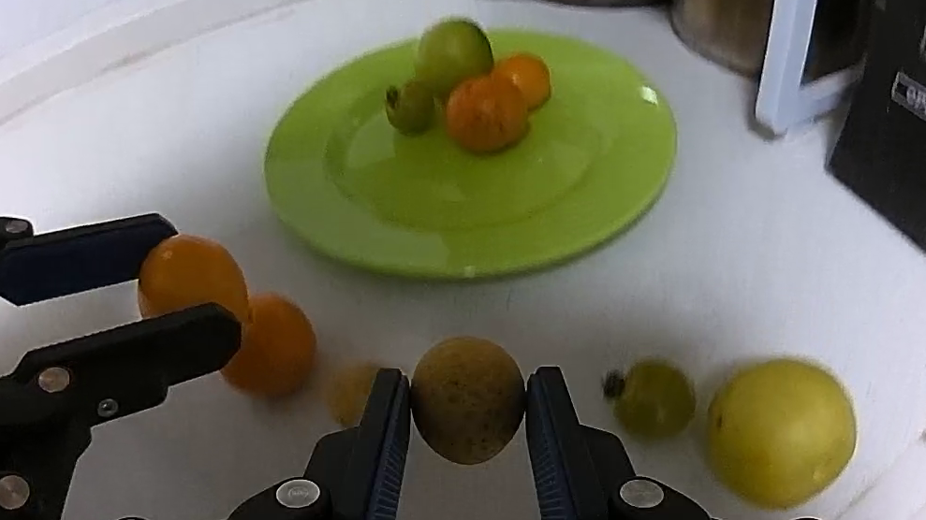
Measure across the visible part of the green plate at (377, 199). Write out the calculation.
Actual span ≈ 21.4 cm
Edges: (266, 181), (674, 130)
Apparent span = sqrt((674 - 266)^2 + (181 - 130)^2) = 411 px
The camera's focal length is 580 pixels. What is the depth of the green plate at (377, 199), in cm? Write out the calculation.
Distance from the camera = focal length * actual span / apparent span = 580 * 21.4 / 411 = 30.2 cm
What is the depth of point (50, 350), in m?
0.094
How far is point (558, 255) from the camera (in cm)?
23.3
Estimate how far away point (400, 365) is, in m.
0.224
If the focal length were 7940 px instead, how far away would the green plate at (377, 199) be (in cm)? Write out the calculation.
Distance from the camera = focal length * actual span / apparent span = 7940 * 21.4 / 411 = 413.4 cm
